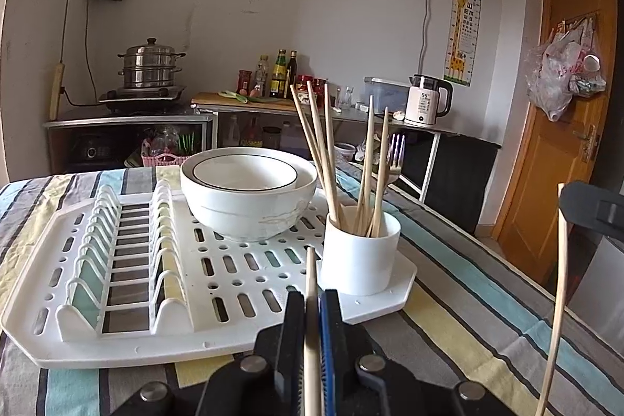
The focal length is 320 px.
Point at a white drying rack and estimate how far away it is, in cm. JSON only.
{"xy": [208, 290], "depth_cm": 27.0}
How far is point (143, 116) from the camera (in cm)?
103.9
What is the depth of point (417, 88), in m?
1.32
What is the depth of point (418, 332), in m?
0.26
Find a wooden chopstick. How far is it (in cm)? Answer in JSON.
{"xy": [561, 219], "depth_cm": 11.2}
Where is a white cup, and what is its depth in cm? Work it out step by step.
Location: (357, 266)
Endpoints: (323, 248), (394, 257)
Span in the image = √((394 − 323)² + (257 − 248)²) = 72 px
Physical span ≈ 6.4 cm
Distance from the camera = focal length × physical span / span in the image = 320 × 6.4 / 72 = 28.4 cm
